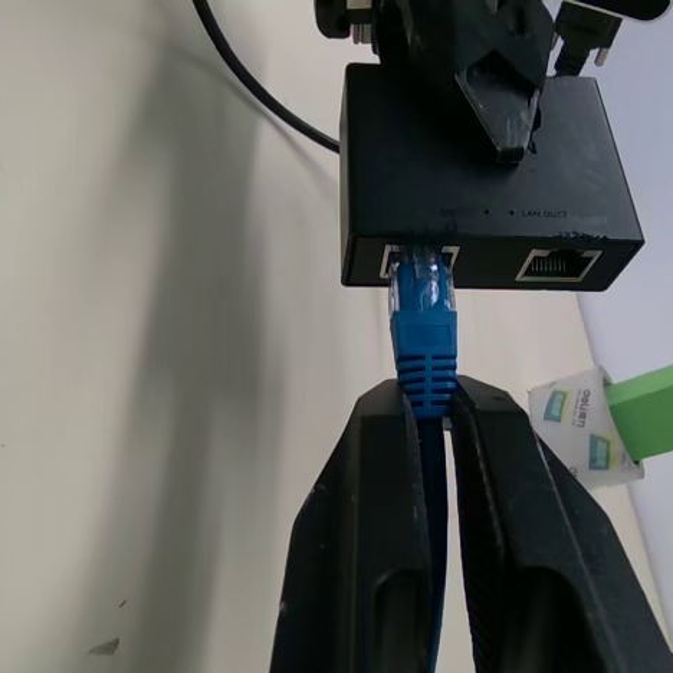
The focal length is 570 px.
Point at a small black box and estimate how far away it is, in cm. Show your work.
Pixel: (541, 223)
Endpoints: (343, 174), (626, 181)
Size in pixels = sqrt((626 - 343)**2 + (181 - 174)**2) = 283 px
True size ~ 5.6 cm
Distance from the camera = focal length * true size / size in pixels = 570 * 5.6 / 283 = 11.3 cm
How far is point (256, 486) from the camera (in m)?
0.171
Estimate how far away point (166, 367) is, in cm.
15.9
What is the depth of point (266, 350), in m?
0.199
